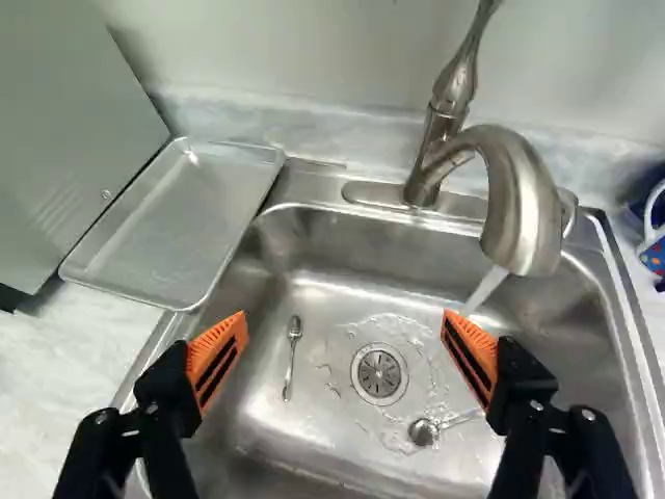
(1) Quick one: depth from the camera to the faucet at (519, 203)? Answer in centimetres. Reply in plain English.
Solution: In this image, the depth of the faucet at (519, 203) is roughly 16.6 cm.
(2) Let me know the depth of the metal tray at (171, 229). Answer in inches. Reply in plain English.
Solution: The z-distance from the camera to the metal tray at (171, 229) is 15.9 in.
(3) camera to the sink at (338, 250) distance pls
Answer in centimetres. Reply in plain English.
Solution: From where the picture was taken, the sink at (338, 250) is about 49.8 cm away.
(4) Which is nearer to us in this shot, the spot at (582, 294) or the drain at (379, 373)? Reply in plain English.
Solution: Of the spot at (582, 294) and the drain at (379, 373), the camera is closer to the spot at (582, 294).
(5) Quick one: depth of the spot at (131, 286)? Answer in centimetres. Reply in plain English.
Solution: Along the camera's viewing axis, the spot at (131, 286) is 34.8 cm out.
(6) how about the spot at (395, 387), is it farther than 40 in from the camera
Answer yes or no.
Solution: no
